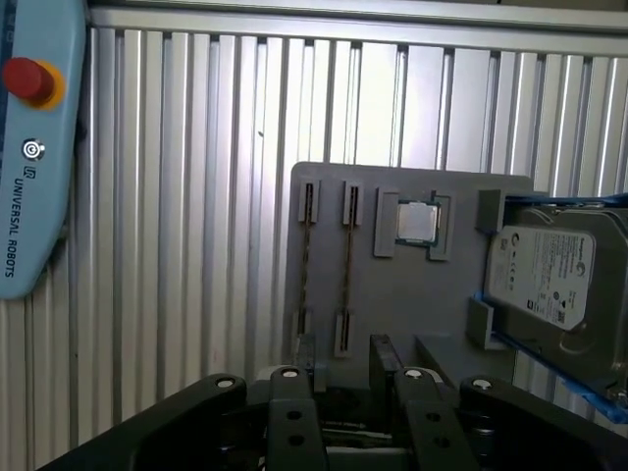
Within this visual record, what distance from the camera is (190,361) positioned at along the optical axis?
0.347 m

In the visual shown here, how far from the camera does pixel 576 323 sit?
22.1 cm

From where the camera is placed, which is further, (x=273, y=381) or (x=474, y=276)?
(x=474, y=276)

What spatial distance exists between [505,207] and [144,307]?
0.315 m

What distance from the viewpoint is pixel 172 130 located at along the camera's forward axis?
0.329 metres

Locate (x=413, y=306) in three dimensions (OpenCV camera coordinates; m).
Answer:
(0.085, 0.058, 0.336)

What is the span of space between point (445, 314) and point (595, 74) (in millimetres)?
240

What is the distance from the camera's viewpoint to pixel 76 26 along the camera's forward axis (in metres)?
0.291

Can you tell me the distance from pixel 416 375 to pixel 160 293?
281 millimetres

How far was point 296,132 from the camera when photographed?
0.329m

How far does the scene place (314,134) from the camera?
33.0cm

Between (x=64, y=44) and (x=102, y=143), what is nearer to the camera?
(x=64, y=44)

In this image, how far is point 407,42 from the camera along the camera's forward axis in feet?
1.056

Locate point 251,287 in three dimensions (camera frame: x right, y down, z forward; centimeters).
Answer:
(-5.6, 4.2, 34.2)

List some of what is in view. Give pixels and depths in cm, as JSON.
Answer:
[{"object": "hard drive", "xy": [549, 274], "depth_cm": 24.6}, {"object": "ram", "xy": [347, 259], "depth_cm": 32.8}, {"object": "grey holder", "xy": [392, 294], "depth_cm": 33.4}]

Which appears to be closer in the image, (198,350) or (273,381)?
(273,381)

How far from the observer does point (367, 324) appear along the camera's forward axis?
1.104ft

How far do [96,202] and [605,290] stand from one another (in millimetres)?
372
